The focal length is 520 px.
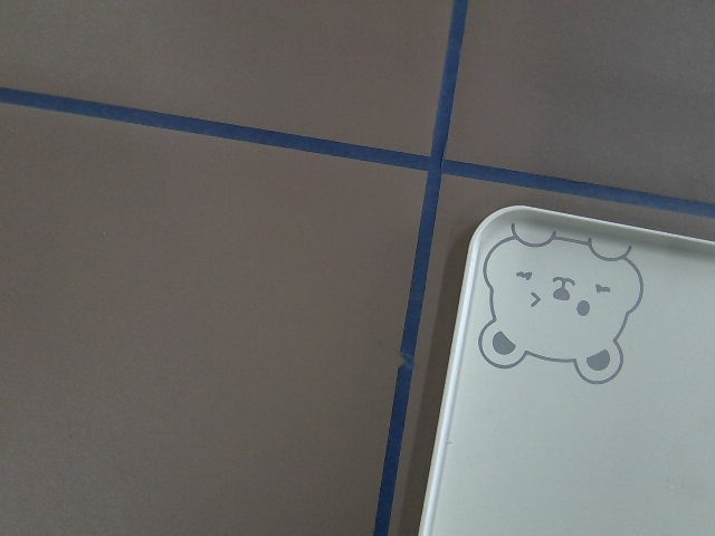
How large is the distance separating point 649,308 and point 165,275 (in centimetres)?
33.3

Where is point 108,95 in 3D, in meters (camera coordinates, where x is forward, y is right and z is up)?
(0.347, -0.167, 0.118)

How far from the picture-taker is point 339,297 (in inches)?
13.93

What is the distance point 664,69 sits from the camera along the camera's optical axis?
364 millimetres

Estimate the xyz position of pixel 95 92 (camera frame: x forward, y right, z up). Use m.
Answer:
(0.347, -0.176, 0.120)

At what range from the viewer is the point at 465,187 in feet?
1.173

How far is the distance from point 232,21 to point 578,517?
413mm

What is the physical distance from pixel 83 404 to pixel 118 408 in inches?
0.93

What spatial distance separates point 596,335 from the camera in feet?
1.180

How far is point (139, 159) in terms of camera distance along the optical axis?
348 mm

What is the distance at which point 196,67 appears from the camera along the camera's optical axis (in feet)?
1.147

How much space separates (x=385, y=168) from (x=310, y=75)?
8.1cm

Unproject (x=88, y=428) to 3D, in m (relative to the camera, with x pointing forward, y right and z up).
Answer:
(0.346, -0.180, -0.105)

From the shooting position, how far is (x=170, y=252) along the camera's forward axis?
1.145 ft

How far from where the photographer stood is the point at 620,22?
362mm

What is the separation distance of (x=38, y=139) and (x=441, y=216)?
0.903 feet

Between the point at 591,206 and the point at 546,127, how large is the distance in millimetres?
63

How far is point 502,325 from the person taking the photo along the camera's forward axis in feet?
1.169
